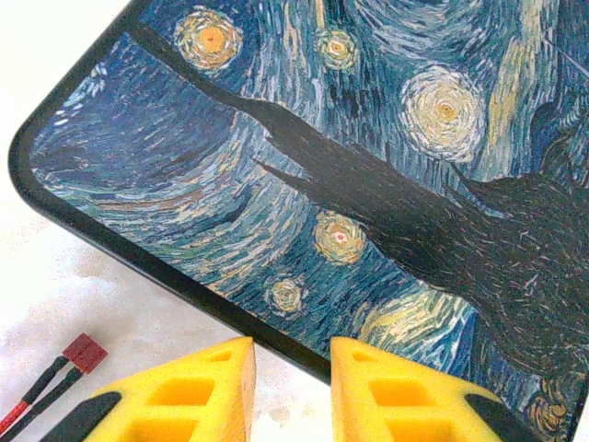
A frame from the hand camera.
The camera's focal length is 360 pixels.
the point at (339,253) z-depth (centimetres) = 9.9
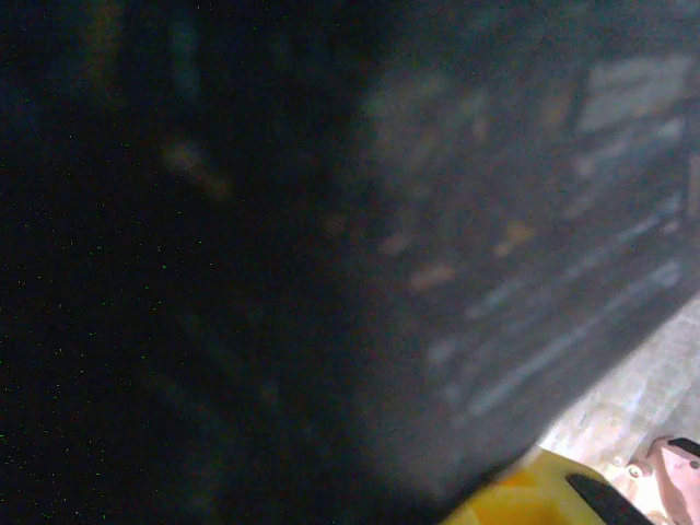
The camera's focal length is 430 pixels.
the point at (663,479) z-depth (centimetres) = 31.7
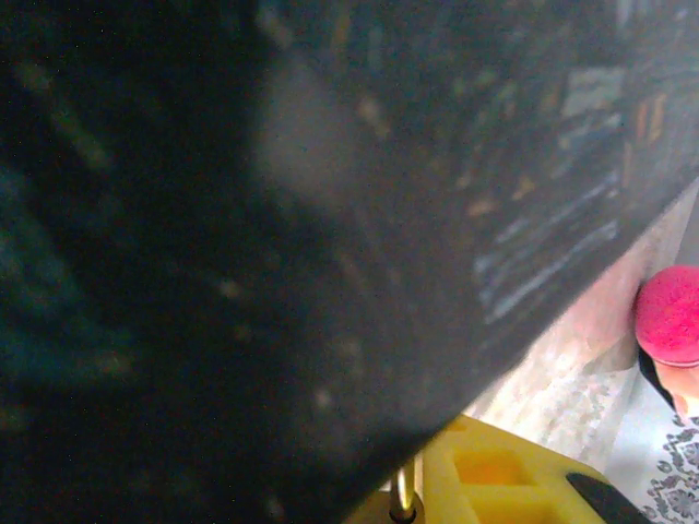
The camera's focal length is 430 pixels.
the point at (624,295) z-depth (centimetres) = 37.6
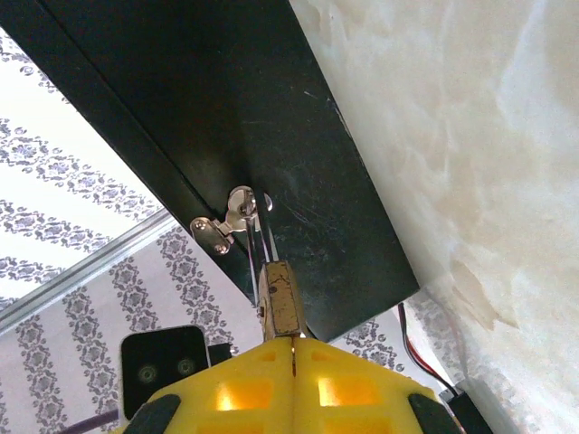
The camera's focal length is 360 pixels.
the point at (250,146) z-depth (centimetres) = 15.0
